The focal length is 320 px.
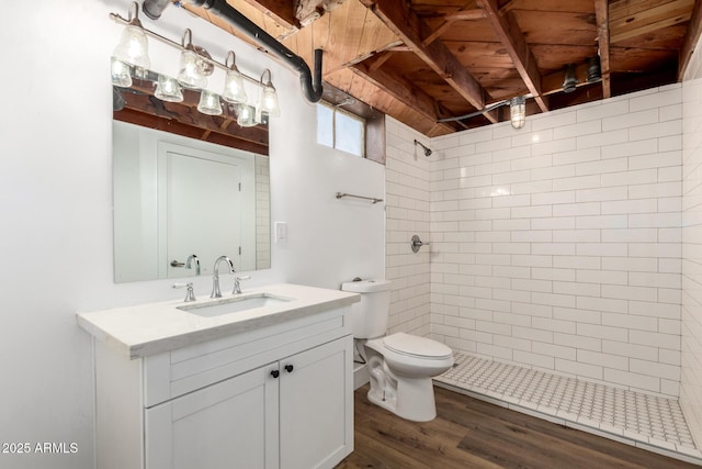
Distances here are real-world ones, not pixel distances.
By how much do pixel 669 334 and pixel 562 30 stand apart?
2.16 meters

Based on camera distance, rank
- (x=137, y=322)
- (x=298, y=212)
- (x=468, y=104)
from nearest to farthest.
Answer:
1. (x=137, y=322)
2. (x=298, y=212)
3. (x=468, y=104)

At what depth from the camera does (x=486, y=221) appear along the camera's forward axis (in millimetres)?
3029

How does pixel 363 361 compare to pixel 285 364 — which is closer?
pixel 285 364

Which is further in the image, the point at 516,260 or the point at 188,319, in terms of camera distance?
the point at 516,260

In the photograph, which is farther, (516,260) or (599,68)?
(516,260)

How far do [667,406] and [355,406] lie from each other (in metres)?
2.07

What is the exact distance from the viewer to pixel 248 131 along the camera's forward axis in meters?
1.75

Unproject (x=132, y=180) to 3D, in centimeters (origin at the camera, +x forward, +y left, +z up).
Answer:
(136, 92, 23)

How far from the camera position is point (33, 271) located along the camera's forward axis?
44.6 inches

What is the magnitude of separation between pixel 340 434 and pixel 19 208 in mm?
1597

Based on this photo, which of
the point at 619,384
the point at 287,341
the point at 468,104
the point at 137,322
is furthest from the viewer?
the point at 468,104

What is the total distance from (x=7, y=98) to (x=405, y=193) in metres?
2.54

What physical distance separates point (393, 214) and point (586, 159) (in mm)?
1573

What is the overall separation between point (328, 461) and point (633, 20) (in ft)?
9.21

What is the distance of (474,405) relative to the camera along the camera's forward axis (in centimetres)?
226

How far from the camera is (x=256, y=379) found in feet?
3.97

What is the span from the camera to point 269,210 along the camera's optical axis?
73.2 inches

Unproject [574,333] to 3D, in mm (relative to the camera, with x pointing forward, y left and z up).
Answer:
(2600, -1797, -795)

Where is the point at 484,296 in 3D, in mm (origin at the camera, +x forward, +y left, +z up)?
(3047, -1257, -580)

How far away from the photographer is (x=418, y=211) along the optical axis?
320 cm

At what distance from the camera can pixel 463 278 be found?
3.16 meters

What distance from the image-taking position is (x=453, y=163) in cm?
323
